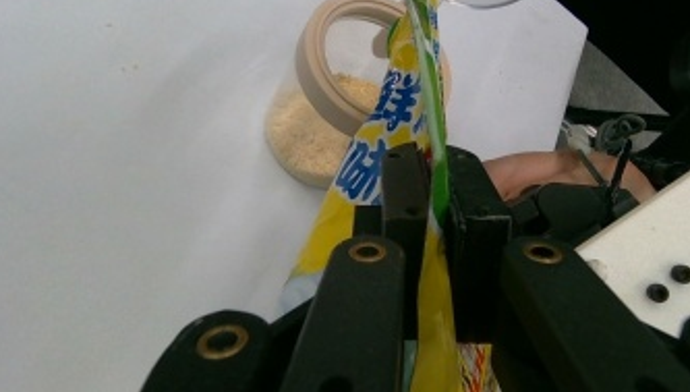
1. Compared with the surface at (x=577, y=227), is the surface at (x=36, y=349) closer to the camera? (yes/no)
No.
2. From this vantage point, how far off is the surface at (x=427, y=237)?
Roughly 0.082 m.
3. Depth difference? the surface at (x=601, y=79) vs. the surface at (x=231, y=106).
1.165 m farther.
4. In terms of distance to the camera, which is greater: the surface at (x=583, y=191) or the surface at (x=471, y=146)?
The farther one is the surface at (x=471, y=146).
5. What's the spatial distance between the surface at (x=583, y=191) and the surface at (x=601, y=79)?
Around 1.570 m, point to point.
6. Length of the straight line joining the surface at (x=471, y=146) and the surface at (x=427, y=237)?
Somewhere around 0.279 m.
